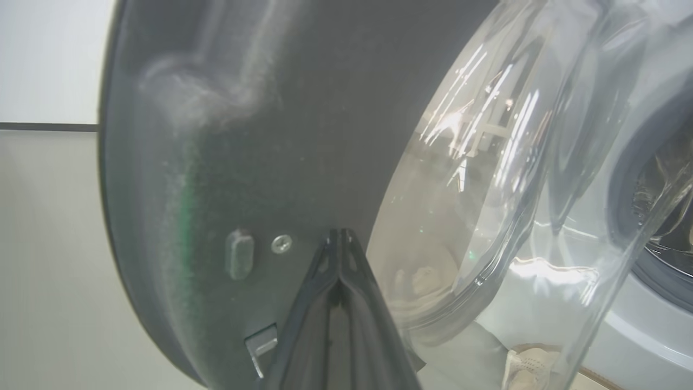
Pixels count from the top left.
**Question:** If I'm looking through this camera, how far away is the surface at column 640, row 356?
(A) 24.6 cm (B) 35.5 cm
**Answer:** (B)

